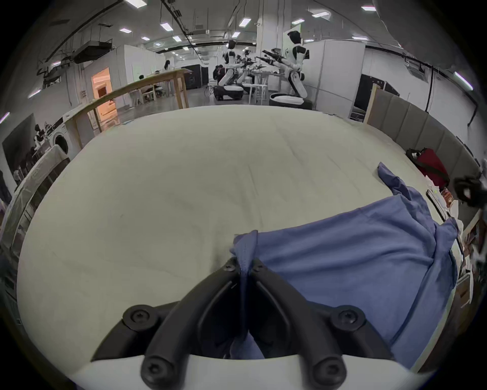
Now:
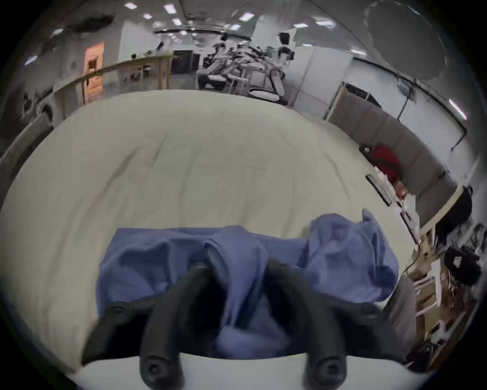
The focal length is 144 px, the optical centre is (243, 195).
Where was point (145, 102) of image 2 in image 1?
[177, 127]
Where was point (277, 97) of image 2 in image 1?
[301, 100]
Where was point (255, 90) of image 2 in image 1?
[277, 95]
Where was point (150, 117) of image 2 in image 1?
[199, 152]
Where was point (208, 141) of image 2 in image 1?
[319, 197]
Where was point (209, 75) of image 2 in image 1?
[225, 86]
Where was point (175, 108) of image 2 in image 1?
[228, 134]
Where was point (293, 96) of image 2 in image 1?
[314, 96]
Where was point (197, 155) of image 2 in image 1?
[325, 234]
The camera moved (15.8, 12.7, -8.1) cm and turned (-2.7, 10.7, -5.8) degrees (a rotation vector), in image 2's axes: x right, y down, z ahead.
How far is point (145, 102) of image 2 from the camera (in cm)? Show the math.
Match in image 1: (177, 127)
Lens distortion: too large to triangulate
Estimated depth ≈ 45.7 cm
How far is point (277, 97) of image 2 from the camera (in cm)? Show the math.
Match in image 1: (301, 100)
Lens distortion: too large to triangulate
Estimated depth ≈ 202.7 cm
